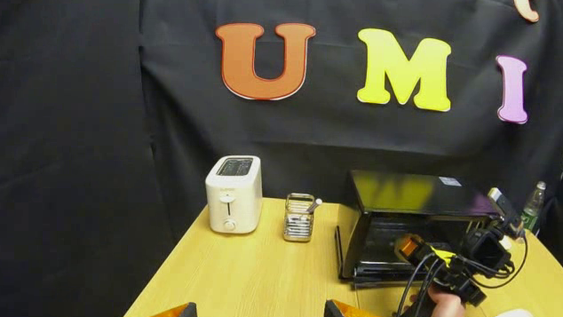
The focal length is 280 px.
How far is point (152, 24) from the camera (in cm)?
69.2
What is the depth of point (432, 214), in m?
0.434
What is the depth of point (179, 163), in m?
0.933
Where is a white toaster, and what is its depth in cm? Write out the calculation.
Position in the image: (236, 173)
Edges: (207, 196), (261, 193)
Apparent span = sqrt((261 - 207)^2 + (196 - 193)^2) = 54 px
Actual span ≈ 12.4 cm
Distance from the camera = focal length * actual span / apparent span = 280 * 12.4 / 54 = 64.3 cm
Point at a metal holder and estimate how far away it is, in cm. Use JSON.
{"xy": [303, 204], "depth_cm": 69.0}
